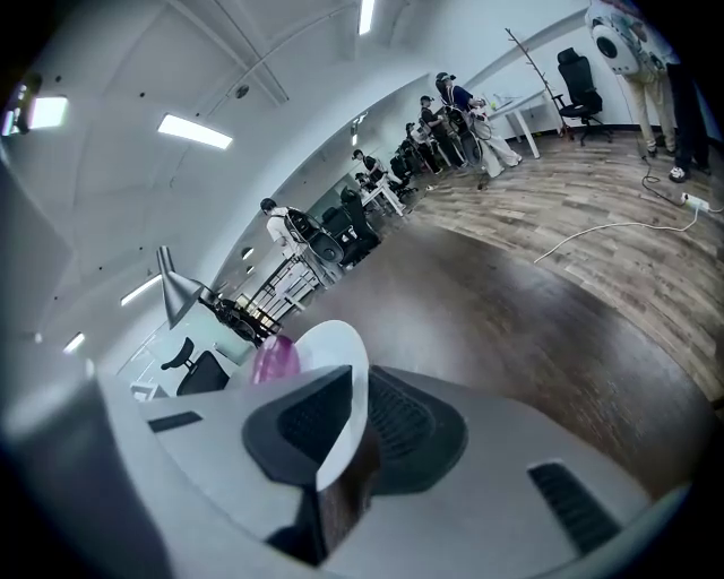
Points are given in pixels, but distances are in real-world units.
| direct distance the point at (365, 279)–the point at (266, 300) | 514 centimetres. |
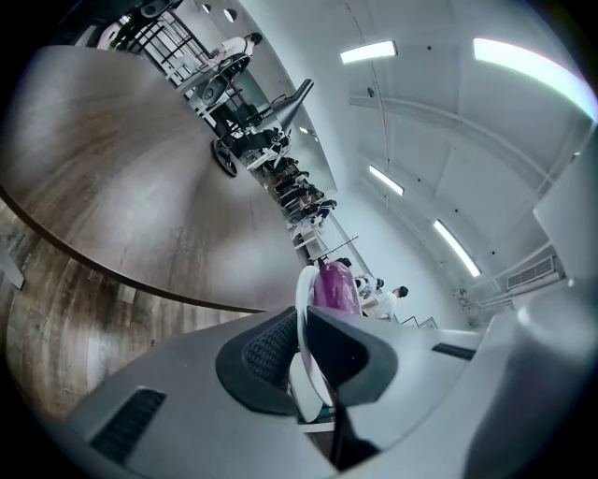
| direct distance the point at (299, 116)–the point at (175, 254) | 620 centimetres. |
